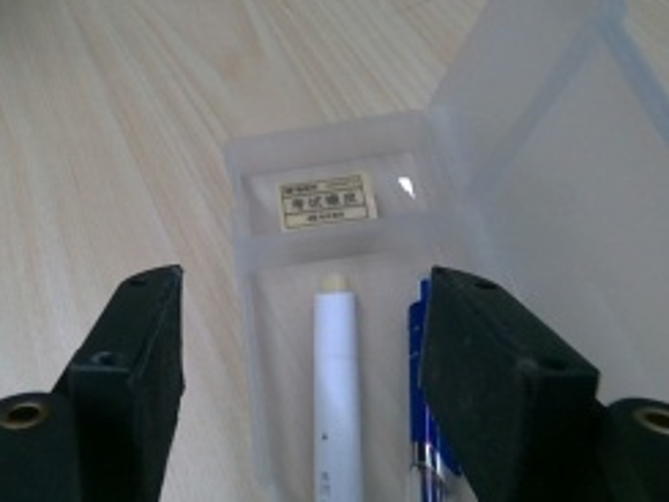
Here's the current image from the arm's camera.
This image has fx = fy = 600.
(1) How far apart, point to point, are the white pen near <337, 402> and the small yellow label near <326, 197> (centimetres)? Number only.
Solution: 8.0
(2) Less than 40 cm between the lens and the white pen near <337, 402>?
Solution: yes
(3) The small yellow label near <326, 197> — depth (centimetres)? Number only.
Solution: 21.8
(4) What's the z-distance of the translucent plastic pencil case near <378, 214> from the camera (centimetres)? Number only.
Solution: 21.5
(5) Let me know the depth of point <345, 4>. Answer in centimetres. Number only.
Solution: 27.5
